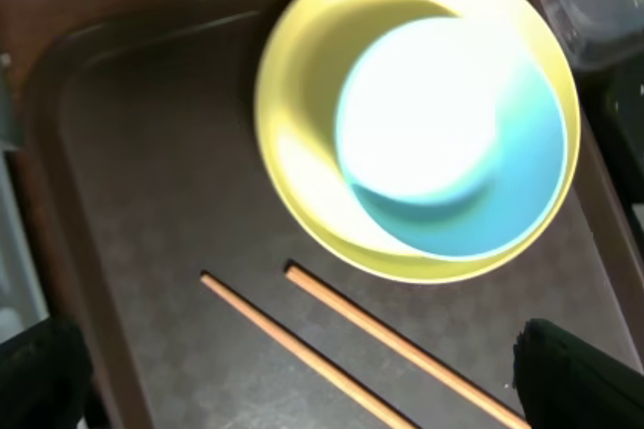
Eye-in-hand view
Q1. Please say if the light blue bowl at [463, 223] is on the left or right of the tool.
A1. right

Q2. what depth is the light blue bowl at
Answer in inches. Just the number.
A2. 10.8

